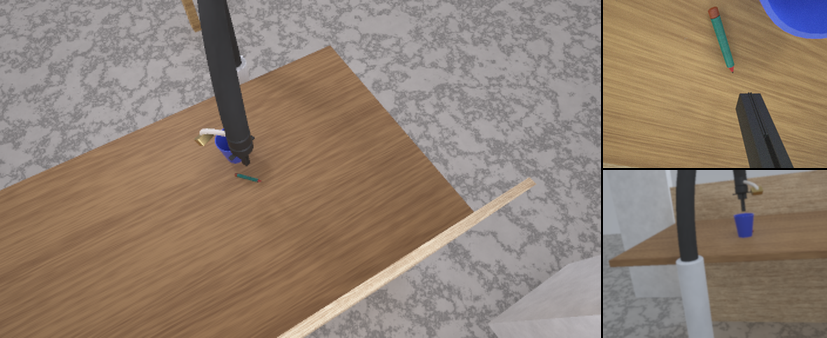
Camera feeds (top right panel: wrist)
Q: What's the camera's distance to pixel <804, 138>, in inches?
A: 14.1 in
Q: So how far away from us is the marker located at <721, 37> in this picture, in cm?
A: 17.6 cm
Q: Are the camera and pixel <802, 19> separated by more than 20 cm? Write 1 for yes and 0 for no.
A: 0
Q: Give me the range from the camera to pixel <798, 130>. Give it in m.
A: 0.335 m
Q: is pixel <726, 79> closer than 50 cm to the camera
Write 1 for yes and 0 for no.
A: 1
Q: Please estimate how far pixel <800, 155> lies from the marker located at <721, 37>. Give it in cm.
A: 40.5 cm
